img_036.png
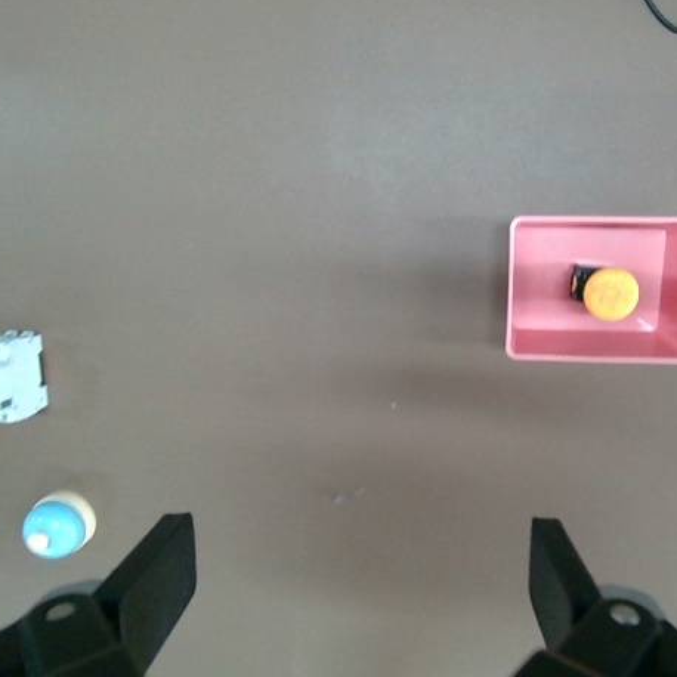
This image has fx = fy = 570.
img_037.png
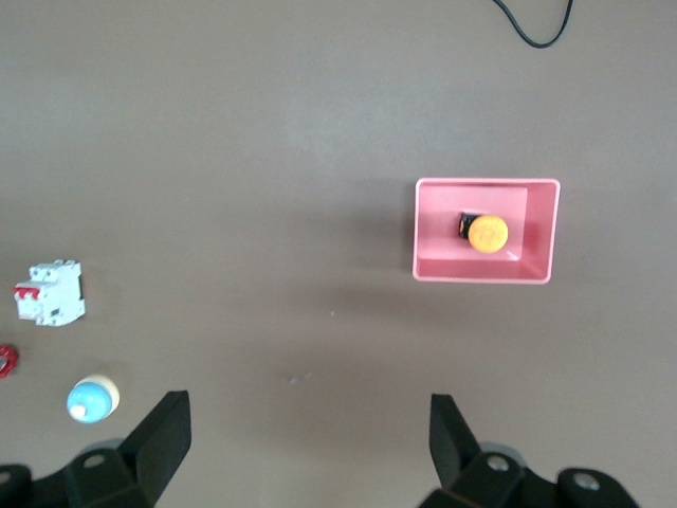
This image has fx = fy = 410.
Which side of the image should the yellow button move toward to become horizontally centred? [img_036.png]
left
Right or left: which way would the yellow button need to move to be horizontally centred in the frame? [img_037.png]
left
